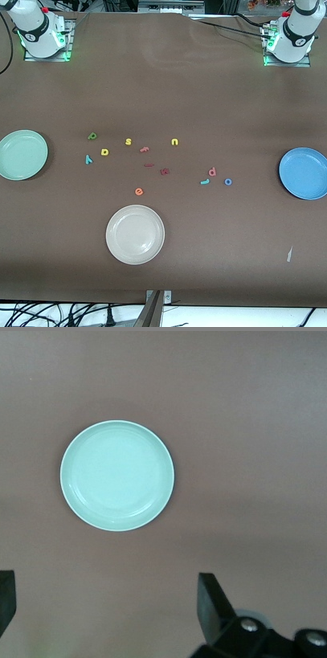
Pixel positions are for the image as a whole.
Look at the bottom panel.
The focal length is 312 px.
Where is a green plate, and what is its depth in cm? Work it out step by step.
Position in the image: (118, 475)
Edge pixels: (59, 475), (174, 475)
Span in pixels = 174 - 59 = 115 px
Actual span ≈ 20.1 cm
Depth = focal length · actual span / span in pixels = 312 · 20.1 / 115 = 54.5 cm
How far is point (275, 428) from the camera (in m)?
0.548
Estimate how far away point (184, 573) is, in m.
0.599
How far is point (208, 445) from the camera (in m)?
0.555
